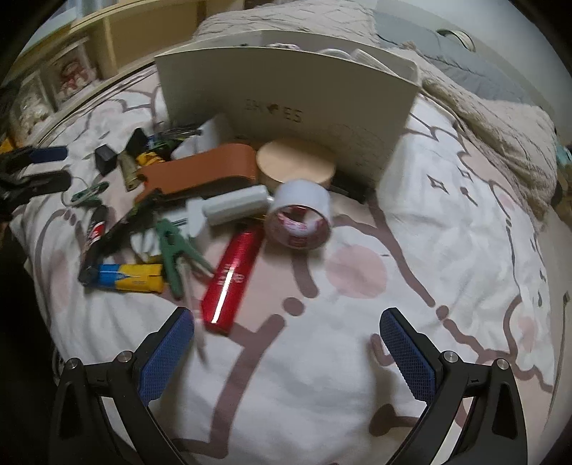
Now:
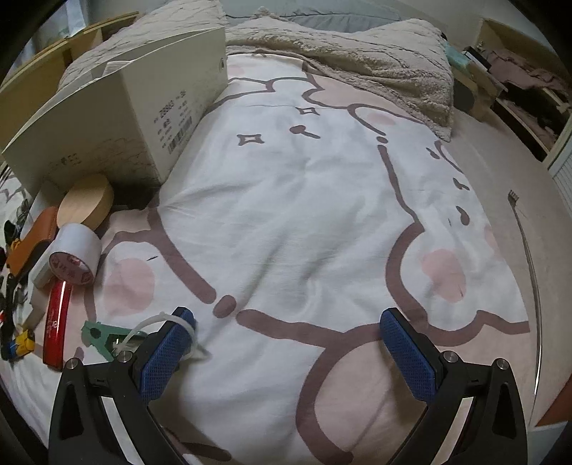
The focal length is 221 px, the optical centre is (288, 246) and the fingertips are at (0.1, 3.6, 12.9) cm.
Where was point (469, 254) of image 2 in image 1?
[538, 327]
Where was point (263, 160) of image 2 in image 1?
[450, 209]
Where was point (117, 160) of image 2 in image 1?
[351, 147]
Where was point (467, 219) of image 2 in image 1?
[541, 302]
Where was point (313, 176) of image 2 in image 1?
[474, 236]
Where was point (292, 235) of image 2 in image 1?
[473, 277]
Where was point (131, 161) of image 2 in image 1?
[365, 156]
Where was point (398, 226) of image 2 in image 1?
[512, 293]
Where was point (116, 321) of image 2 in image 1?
[343, 300]
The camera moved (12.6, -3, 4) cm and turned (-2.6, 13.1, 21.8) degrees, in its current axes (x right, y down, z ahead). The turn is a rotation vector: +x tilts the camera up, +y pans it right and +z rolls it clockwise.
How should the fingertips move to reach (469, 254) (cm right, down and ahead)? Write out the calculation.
Match in image 1: (538, 327)
Lens distortion: too large to triangulate
Estimated depth ≈ 14.5 cm
Right of the camera ≈ 15.8 cm
Down from the camera ≈ 0.7 cm
Offset = (right, down, depth) − fingertips = (15.8, 0.7, 14.5) − (0.1, 3.6, 12.9) = (15.7, -2.9, 1.6) cm
Would the fingertips close on that exact spot? no
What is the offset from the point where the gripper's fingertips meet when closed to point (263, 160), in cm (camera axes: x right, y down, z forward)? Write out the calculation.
Match in image 1: (450, 209)
Lens distortion: too large to triangulate
Estimated depth ≈ 18.5 cm
Right of the camera ≈ -2.2 cm
Down from the camera ≈ -7.6 cm
Offset = (right, down, depth) − fingertips = (-2.2, -7.6, 18.5) − (0.1, 3.6, 12.9) = (-2.3, -11.2, 5.6) cm
Would the fingertips close on that exact spot? no
